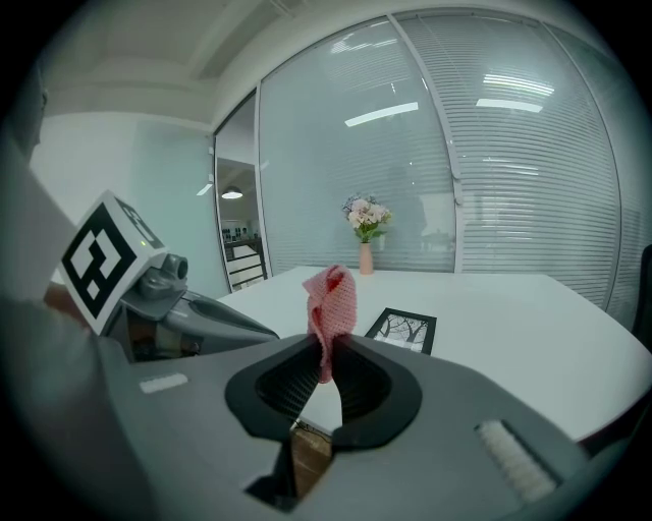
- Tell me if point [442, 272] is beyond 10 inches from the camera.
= yes
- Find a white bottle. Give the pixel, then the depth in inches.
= white bottle not visible
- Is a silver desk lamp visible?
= no
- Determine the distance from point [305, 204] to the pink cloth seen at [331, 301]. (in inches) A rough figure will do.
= 31
